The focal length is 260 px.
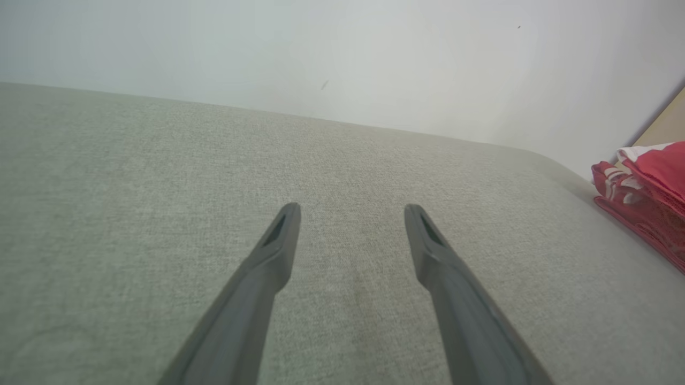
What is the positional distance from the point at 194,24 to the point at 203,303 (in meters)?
0.425

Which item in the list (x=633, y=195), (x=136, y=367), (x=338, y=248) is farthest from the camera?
(x=633, y=195)

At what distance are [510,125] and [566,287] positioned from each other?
0.660m

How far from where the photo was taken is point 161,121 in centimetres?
20.9

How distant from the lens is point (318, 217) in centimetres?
16.5

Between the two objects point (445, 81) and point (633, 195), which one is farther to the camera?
point (445, 81)

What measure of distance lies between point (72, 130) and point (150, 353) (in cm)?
17.5

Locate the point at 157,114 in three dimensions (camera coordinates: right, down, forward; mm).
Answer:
(-158, -75, 216)

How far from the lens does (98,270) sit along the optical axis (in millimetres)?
103

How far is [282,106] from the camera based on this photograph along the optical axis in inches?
18.87

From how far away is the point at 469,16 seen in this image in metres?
0.488

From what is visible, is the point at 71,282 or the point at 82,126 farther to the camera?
the point at 82,126

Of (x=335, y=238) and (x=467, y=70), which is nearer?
(x=335, y=238)

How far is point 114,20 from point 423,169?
17.67 inches

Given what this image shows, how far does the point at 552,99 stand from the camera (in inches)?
27.11

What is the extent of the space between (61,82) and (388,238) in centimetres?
50.6

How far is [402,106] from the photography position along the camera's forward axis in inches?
22.18

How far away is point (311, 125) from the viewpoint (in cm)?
29.4

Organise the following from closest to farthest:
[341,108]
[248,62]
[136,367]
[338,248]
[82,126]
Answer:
[136,367], [338,248], [82,126], [248,62], [341,108]

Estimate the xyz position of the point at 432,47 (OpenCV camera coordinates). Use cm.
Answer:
(17.5, -30.5, 50.3)

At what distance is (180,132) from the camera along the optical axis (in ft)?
0.660

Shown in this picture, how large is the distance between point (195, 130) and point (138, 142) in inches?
1.76

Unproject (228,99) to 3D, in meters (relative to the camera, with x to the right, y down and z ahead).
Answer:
(-0.195, -0.177, 0.440)
